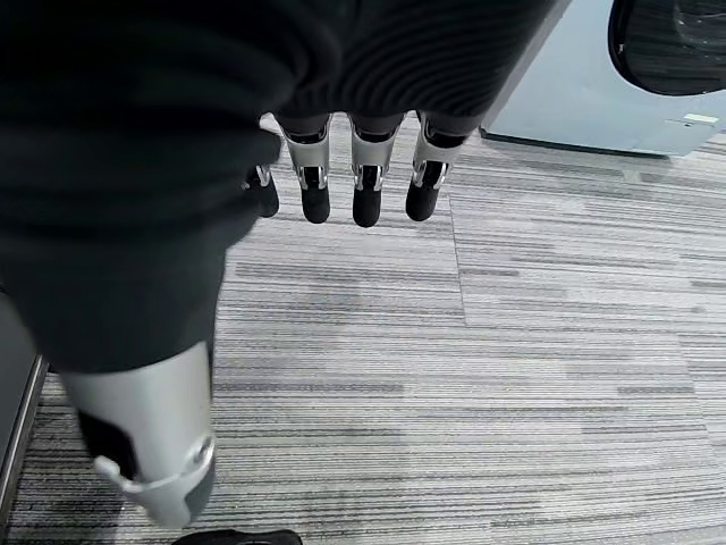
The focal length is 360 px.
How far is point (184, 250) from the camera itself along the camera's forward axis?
0.200ft

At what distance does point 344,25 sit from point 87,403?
78mm

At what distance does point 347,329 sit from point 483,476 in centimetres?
31.0

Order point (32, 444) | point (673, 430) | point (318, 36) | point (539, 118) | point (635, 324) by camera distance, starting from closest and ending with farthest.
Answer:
point (318, 36) → point (32, 444) → point (673, 430) → point (635, 324) → point (539, 118)

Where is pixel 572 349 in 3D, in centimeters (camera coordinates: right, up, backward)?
(41.3, -10.9, -65.1)

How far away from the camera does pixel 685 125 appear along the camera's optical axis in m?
0.740

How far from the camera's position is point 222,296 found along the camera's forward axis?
615 millimetres

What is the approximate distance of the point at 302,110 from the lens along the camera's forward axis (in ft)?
0.276

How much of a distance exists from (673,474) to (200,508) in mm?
802

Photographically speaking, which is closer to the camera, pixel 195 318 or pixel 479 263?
pixel 195 318

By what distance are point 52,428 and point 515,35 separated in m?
0.682

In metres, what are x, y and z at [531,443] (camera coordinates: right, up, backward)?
(0.301, -0.249, -0.579)

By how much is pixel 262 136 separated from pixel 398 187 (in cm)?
71.5

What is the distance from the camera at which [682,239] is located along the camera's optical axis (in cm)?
78.2

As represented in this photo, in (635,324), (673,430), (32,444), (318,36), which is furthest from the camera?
(635,324)

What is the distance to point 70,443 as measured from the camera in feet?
1.673

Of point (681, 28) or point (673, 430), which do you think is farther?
point (673, 430)

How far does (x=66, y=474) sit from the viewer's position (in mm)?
496

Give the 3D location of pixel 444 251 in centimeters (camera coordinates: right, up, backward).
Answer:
(19.3, 7.4, -69.8)

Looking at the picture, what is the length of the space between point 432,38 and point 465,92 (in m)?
0.018

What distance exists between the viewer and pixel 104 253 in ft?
0.172

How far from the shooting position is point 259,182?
135 millimetres

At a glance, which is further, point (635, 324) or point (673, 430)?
point (635, 324)
